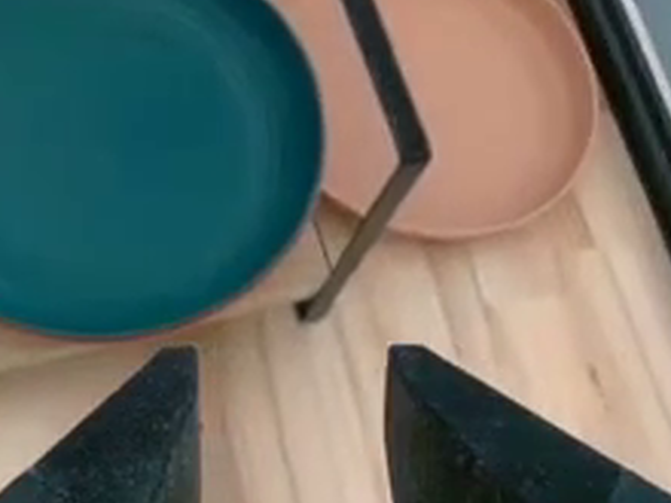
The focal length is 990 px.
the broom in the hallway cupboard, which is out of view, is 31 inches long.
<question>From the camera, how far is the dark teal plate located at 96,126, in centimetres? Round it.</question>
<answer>42 centimetres</answer>
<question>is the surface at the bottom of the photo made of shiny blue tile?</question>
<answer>no, it's a light wood-look surface, not blue tile.</answer>
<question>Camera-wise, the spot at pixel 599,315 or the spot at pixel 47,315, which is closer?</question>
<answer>the spot at pixel 47,315</answer>
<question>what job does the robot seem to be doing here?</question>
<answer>probably moving or sorting plates</answer>
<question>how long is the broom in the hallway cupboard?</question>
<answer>31 inches</answer>
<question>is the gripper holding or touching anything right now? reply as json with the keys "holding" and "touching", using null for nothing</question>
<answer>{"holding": null, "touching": null}</answer>
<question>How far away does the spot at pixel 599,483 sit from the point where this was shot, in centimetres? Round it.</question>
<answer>8 centimetres</answer>
